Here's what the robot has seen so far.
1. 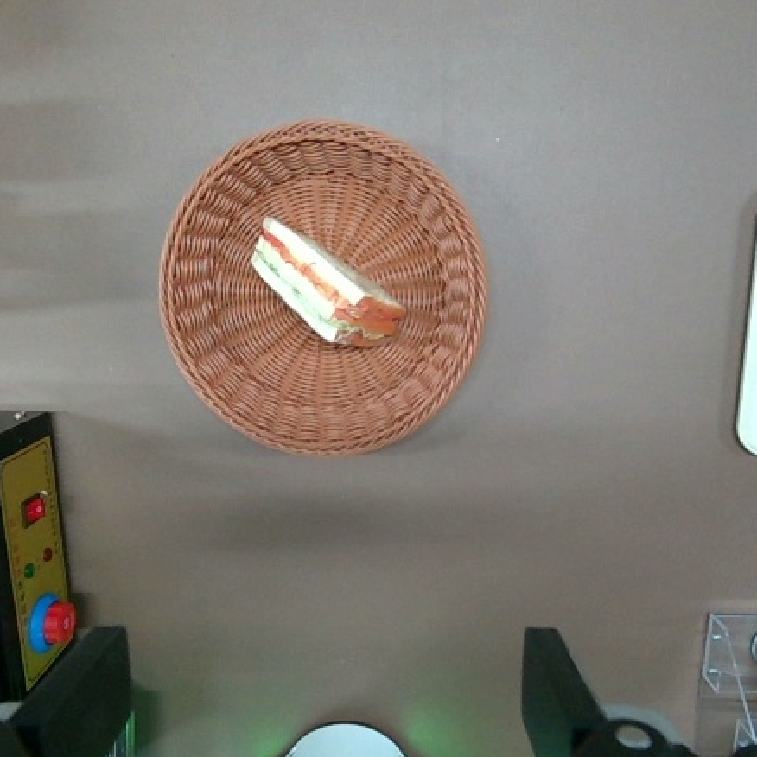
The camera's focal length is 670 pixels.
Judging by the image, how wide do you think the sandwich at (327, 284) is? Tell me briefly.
55mm wide.
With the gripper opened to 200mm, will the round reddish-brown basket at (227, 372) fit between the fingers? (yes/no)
No
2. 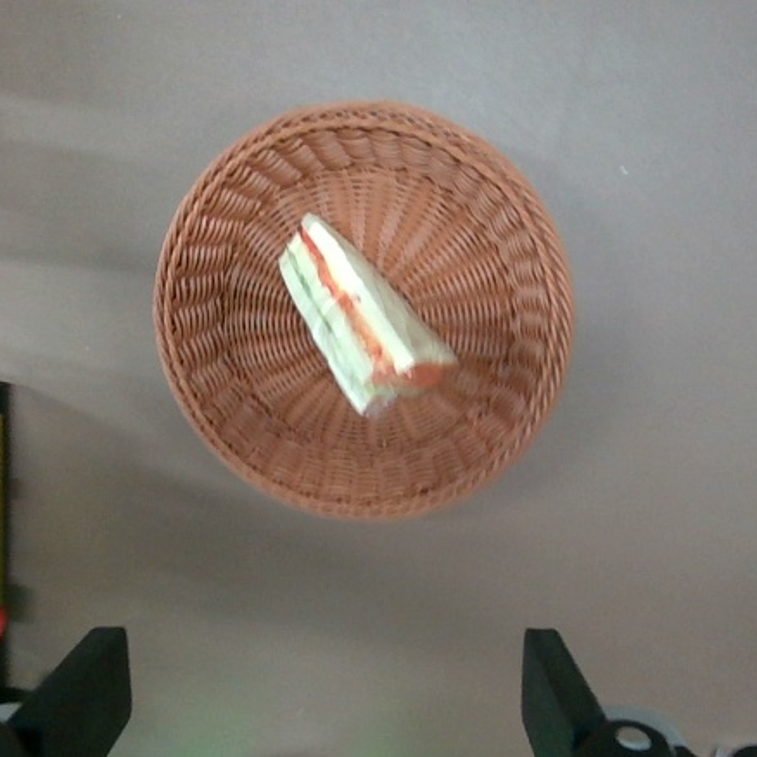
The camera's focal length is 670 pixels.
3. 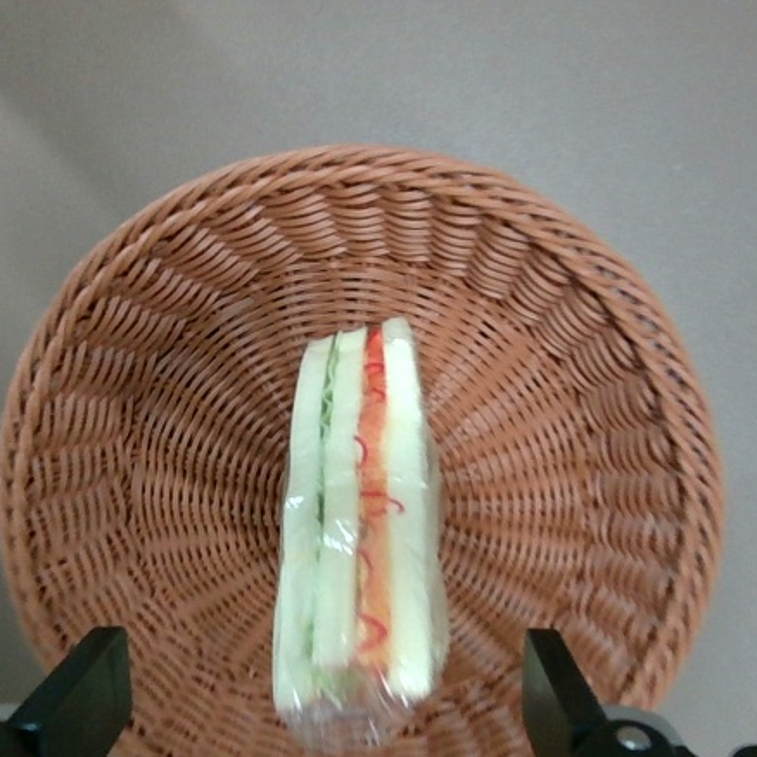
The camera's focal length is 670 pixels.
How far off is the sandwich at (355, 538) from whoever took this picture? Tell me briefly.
Roughly 223mm from the viewpoint.
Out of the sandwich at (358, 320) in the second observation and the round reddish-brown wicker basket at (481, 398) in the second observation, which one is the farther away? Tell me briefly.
The round reddish-brown wicker basket is farther.
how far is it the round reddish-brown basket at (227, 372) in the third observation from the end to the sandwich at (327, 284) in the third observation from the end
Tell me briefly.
They're about 162mm apart.
